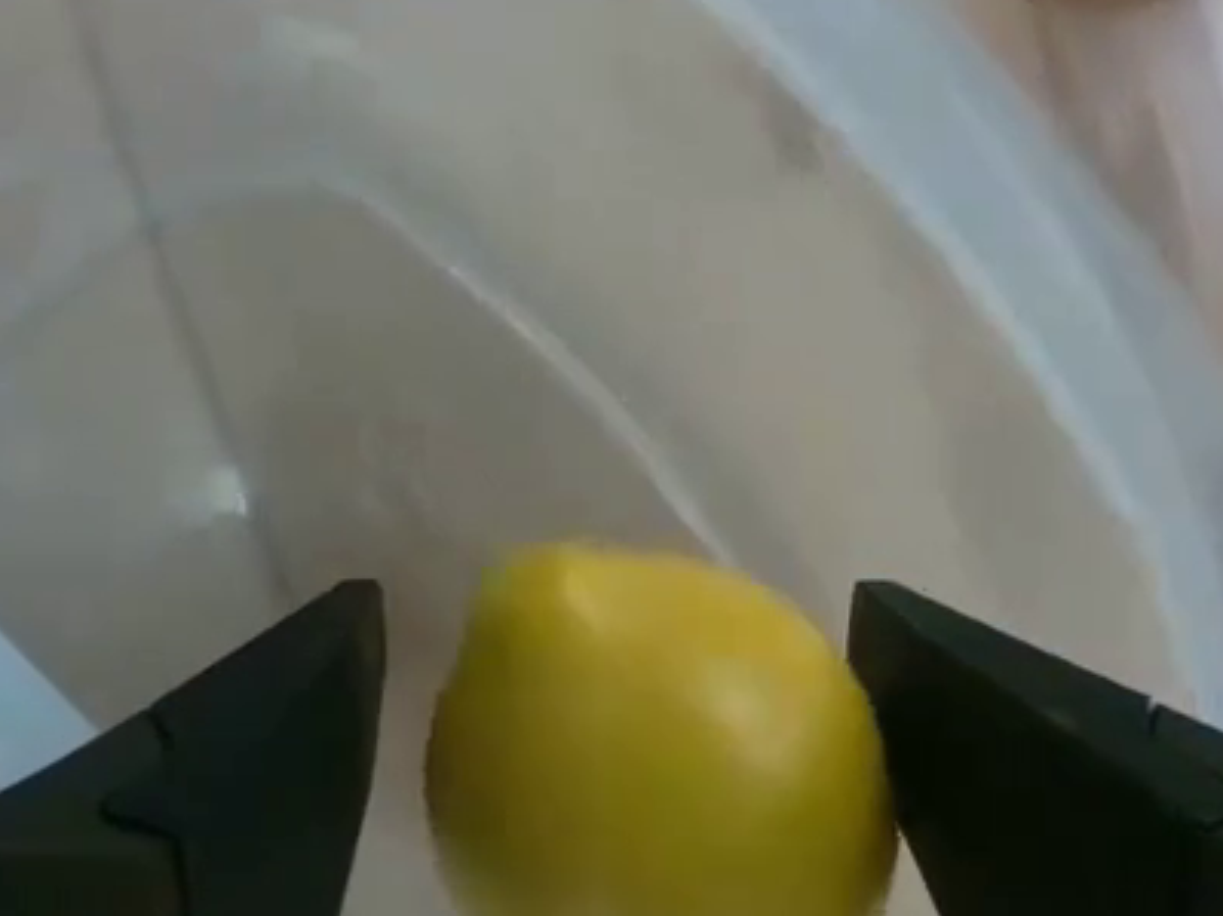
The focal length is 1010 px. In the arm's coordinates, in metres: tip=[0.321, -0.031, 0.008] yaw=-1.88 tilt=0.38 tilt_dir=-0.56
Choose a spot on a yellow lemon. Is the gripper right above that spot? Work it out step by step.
Yellow lemon: pixel (666, 764)
Where the gripper would land: (647, 623)
Gap right in the image ≈ -0.004 m
Gap up in the image ≈ -0.008 m
Image right, in the arm's axes = (cos(yaw), sin(yaw)) = (cos(-1.88), sin(-1.88)) = (-0.304, -0.953)
Image up, in the arm's axes = (-sin(yaw), cos(yaw)) = (0.953, -0.304)
Move = gap right × image right + gap up × image up = -0.004 × (-0.304, -0.953) + (-0.008) × (0.953, -0.304) = (-0.006, 0.006) m
Target = tip + move = (0.321, -0.031) + (-0.006, 0.006) = (0.315, -0.025) m
Length of the move = √((-0.006)² + 0.006²) = 0.008 m
Lined up (within 0.02 m)? 0.008 < 0.02, so yes
